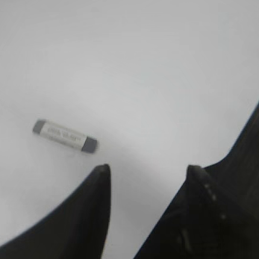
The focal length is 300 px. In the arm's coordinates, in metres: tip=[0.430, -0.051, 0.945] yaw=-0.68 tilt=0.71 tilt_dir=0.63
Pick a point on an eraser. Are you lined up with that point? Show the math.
Eraser: at (65, 136)
Going straight down, the gripper lands at: (103, 199)
Error right in the image ≈ -0.041 m
Error up in the image ≈ 0.059 m
Image right, in the arm's axes = (cos(yaw), sin(yaw)) = (cos(-0.68), sin(-0.68)) = (0.778, -0.629)
Image up, in the arm's axes = (-sin(yaw), cos(yaw)) = (0.629, 0.778)
Move = error right · image right + error up · image up = -0.041 · (0.778, -0.629) + 0.059 · (0.629, 0.778) = (0.005, 0.072) m
New position = tip + move = (0.430, -0.051) + (0.005, 0.072) = (0.435, 0.021) m
Distance to move = √(0.005² + 0.072²) = 0.072 m
Lined up (within 0.02 m)? 0.072 ≥ 0.02, so no
